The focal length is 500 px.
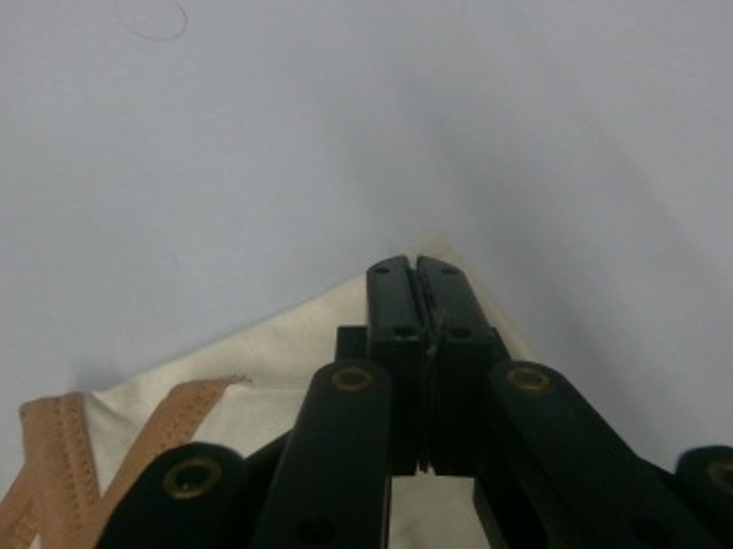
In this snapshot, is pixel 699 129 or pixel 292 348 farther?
pixel 699 129

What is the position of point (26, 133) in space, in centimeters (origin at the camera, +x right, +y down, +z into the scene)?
(-9.7, -4.0, 14.0)

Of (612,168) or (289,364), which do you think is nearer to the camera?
(289,364)

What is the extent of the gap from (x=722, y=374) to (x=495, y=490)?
90 mm

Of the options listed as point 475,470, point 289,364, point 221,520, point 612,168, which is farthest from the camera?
point 612,168

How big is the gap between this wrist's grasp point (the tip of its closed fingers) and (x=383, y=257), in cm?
2.3

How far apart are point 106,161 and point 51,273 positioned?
0.113 feet

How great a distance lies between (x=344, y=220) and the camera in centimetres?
13.5

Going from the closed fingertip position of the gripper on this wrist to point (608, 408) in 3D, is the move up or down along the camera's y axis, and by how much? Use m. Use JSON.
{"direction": "down", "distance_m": 0.027}

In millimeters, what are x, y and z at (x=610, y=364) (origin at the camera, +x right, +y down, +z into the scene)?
(61, 23, 126)

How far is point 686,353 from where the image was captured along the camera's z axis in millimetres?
127

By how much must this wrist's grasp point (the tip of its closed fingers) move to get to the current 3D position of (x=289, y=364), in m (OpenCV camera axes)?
(-0.026, 0.015, 0.006)

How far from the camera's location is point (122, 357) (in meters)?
0.122

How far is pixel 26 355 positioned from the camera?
122 millimetres

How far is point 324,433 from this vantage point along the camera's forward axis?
2.47 inches

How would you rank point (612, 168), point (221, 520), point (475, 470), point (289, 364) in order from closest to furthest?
point (221, 520) < point (475, 470) < point (289, 364) < point (612, 168)

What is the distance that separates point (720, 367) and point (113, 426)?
150 mm

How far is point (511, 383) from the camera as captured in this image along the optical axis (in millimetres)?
72

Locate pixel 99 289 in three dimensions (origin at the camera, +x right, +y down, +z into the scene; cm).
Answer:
(-6.9, 0.4, 12.7)

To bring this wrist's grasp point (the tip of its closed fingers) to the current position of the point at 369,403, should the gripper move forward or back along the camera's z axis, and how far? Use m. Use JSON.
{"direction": "back", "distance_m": 0.044}

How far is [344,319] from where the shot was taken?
12.7 cm

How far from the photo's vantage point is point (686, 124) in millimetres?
148

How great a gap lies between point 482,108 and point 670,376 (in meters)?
0.089

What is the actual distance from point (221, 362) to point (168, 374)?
0.013 metres

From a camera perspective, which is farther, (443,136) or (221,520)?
(443,136)

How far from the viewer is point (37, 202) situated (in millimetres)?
134

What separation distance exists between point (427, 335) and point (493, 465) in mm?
22
